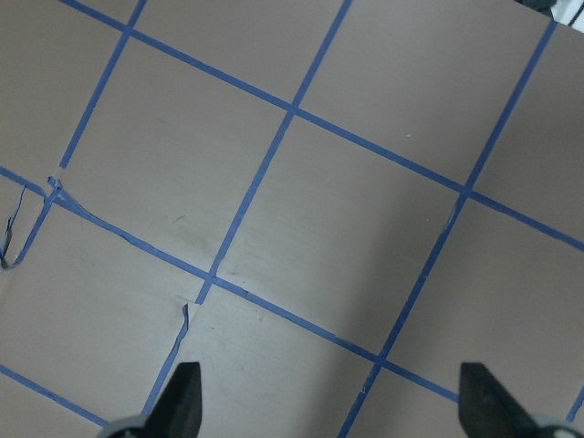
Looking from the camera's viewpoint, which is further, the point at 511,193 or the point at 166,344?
the point at 166,344

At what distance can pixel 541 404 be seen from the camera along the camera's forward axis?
20.45 inches

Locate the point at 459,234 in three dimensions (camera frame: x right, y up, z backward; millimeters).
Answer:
(201, -21, -520)

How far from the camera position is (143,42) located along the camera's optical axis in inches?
21.10

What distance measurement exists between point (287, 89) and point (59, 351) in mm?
459

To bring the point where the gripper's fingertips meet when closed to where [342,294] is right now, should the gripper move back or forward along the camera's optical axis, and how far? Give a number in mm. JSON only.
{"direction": "forward", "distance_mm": 373}

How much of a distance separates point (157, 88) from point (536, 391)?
1.998 ft

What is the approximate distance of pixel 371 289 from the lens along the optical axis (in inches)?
20.89

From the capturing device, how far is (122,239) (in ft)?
1.809

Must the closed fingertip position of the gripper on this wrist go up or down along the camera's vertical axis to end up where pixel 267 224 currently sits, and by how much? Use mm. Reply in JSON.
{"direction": "up", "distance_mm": 51}

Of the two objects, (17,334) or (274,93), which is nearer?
(274,93)

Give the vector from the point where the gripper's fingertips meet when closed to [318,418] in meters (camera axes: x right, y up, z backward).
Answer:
(0.016, -0.198, -0.380)

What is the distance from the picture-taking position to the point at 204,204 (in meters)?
0.543

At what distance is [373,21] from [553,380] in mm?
493

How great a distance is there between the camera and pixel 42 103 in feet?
1.780

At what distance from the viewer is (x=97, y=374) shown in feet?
1.839

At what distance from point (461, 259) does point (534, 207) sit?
0.352 ft

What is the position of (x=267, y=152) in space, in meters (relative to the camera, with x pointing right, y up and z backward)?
(-0.035, 0.082, -0.527)

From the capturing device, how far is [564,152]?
50.8 centimetres

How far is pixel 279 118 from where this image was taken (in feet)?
1.743

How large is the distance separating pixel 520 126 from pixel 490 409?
18.70 inches

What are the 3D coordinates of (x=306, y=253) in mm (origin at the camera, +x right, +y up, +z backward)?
(13, -44, -535)

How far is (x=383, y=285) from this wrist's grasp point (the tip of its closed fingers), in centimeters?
38.2

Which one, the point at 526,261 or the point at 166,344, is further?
the point at 166,344

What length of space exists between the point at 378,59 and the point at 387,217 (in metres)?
0.194
